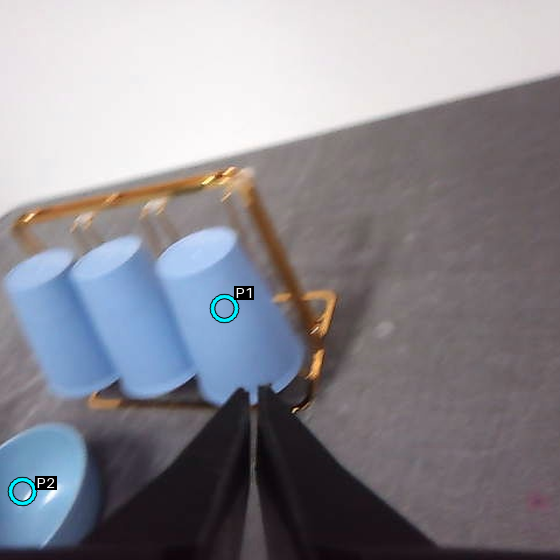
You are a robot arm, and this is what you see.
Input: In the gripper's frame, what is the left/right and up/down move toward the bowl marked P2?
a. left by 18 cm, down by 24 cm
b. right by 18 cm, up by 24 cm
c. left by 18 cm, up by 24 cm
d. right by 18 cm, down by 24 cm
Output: a
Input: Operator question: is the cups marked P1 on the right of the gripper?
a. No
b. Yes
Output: a
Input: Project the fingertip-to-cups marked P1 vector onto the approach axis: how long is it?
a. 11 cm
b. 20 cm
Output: b
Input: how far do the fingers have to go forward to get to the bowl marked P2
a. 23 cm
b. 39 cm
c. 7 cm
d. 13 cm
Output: a
